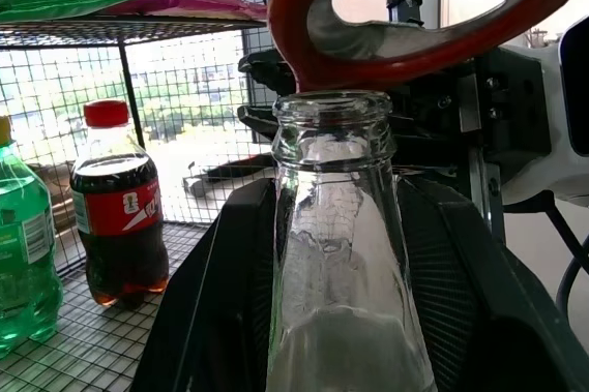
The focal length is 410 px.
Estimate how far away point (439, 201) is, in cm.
8.6
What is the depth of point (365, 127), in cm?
8.8
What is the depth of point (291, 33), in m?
0.067
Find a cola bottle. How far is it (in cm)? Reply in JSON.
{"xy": [116, 191], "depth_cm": 28.9}
